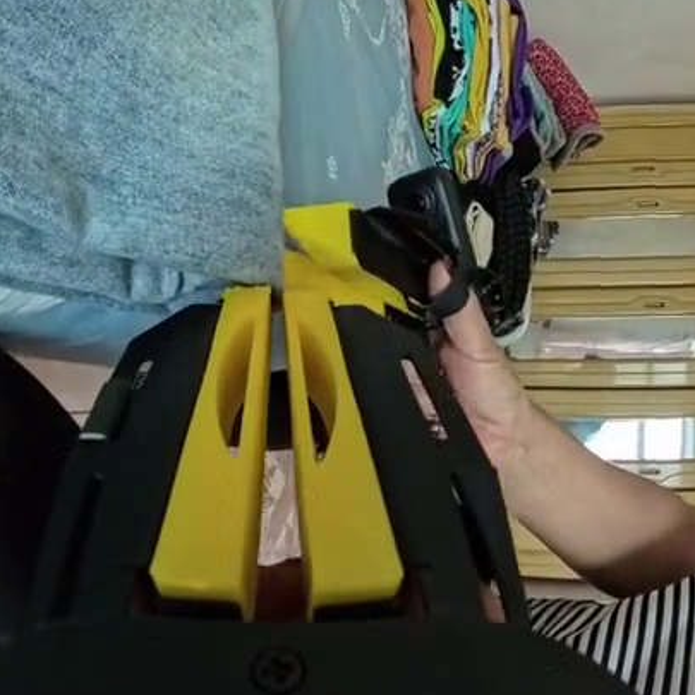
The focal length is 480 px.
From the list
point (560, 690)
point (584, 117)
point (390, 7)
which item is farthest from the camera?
point (584, 117)

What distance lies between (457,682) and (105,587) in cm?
4.9

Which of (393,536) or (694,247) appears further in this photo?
(694,247)

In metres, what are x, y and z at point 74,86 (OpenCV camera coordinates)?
(-0.099, -0.096, 0.143)

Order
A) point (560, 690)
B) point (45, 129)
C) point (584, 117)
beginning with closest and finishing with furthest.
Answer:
point (560, 690)
point (45, 129)
point (584, 117)

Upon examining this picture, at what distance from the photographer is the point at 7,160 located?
12.1 cm

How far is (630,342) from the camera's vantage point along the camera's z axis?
5.499 feet

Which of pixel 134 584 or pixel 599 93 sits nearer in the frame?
pixel 134 584

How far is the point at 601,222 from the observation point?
169.4 centimetres

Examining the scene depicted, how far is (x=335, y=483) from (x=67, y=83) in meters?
0.165

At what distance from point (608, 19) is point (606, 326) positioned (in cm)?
106.9

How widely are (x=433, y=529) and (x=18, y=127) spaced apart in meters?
0.164

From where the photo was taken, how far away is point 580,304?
172.7 cm

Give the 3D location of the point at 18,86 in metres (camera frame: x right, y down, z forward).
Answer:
(-0.106, -0.086, 0.119)

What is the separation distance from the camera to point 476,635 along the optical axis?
56 millimetres

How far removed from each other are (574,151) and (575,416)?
3.121 ft

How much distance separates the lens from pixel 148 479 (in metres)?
0.074

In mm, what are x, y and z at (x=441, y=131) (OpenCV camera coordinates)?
(204, -437, 927)

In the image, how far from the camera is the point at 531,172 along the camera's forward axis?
4.471 feet

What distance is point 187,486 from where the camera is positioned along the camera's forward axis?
0.074 meters

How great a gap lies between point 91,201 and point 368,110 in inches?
20.34

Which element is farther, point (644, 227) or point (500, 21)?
point (644, 227)

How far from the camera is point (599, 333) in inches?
67.64
